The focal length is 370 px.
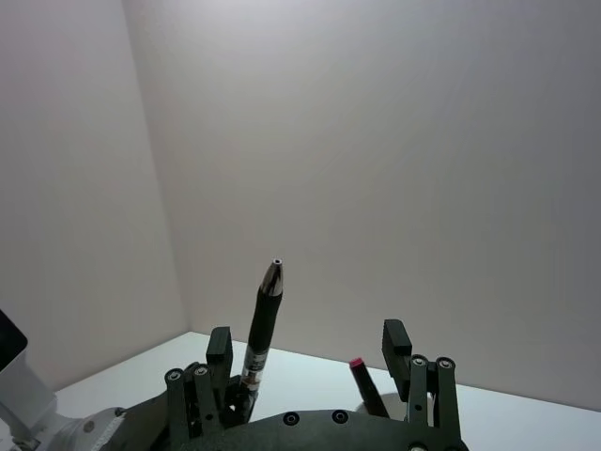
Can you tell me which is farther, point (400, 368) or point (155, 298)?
point (155, 298)

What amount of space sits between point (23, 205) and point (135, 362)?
1.224 feet

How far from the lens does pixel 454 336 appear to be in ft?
1.75

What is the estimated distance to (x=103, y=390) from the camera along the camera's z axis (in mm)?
682

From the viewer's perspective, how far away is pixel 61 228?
0.69 meters

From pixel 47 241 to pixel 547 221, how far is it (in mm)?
792

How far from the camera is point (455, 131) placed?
473 mm

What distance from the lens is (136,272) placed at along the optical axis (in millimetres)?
811

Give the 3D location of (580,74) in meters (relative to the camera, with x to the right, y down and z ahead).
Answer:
(0.297, -0.159, 0.385)

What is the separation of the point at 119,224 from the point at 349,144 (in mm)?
518

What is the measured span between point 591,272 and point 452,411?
16.01 inches

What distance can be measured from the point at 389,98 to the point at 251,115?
0.865 ft

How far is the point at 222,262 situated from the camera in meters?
0.81

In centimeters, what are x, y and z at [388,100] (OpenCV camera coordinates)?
(12.7, -17.7, 51.8)

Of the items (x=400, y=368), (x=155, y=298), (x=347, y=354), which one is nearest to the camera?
(x=400, y=368)

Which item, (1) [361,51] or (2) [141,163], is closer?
(1) [361,51]

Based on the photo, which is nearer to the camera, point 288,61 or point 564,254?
point 564,254

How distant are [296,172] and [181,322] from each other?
50.6 cm

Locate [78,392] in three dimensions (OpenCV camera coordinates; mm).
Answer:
(-414, 313, 689)

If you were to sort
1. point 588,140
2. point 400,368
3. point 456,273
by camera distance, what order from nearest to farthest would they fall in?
point 400,368 → point 588,140 → point 456,273

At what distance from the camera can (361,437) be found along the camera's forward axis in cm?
9.9

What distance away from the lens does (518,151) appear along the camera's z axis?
1.426ft

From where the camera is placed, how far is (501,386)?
1.655 ft
